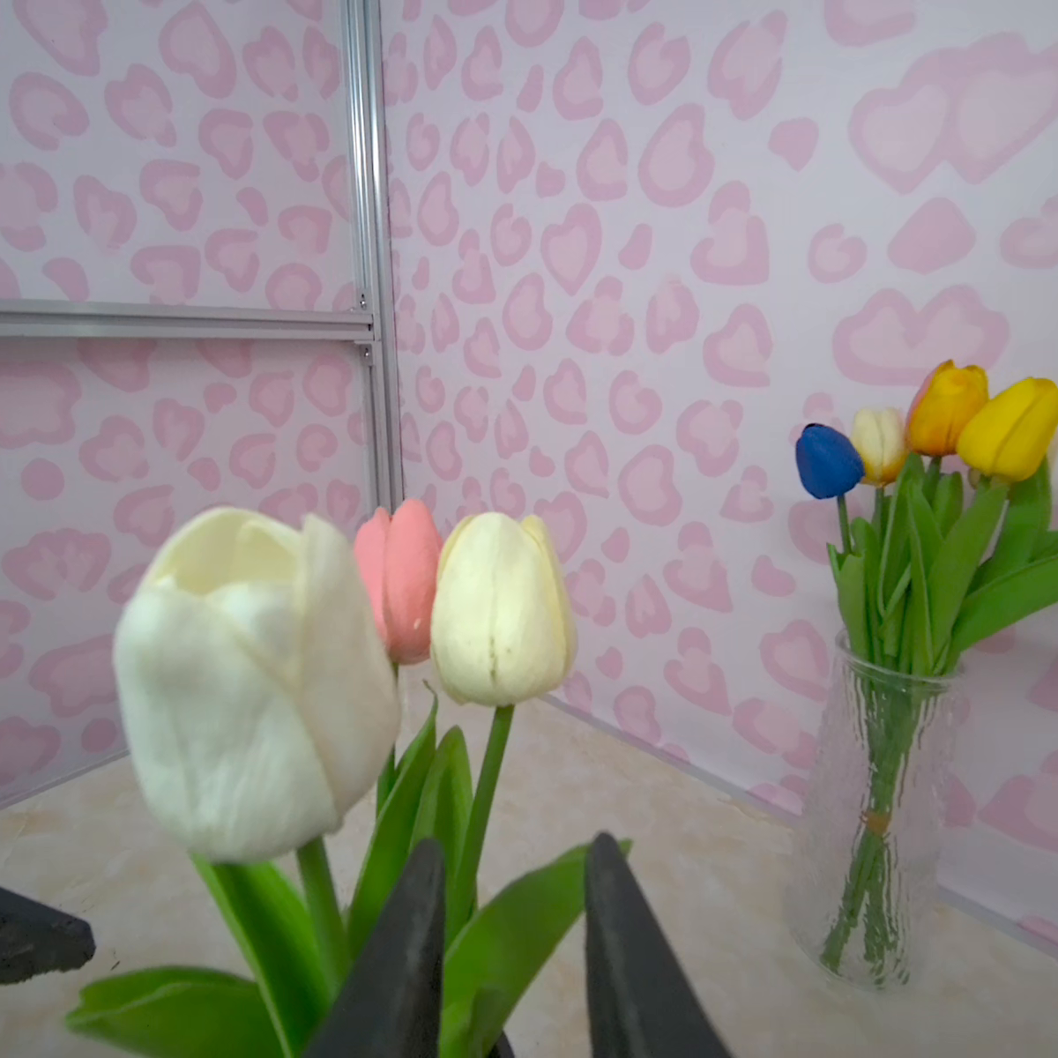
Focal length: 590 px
Operator: Flicking between left and right images of a stereo camera here, which would appear to jump more: the cream-headed tulip at <501, 600> or the yellow tulip at <1006, 435>?
Robot: The cream-headed tulip.
Operator: If someone denied that the cream-headed tulip at <501, 600> is farther from the camera than the yellow tulip at <1006, 435>, would they be wrong or right?
Robot: Right.
Operator: If you convert top-origin pixel y to y-up coordinates using y' = height - y, which has the larger y', the yellow tulip at <1006, 435> or the cream-headed tulip at <501, 600>?
Robot: The yellow tulip.
Operator: Seen from the camera, does reaching the yellow tulip at <1006, 435> from its left put the hand between the cream-headed tulip at <501, 600> and the yellow tulip at <1006, 435>?
Robot: Yes.
Operator: If a cloth is pulled across the picture starting from the right edge, which gets covered first: the cream-headed tulip at <501, 600> or the yellow tulip at <1006, 435>?
Robot: The yellow tulip.
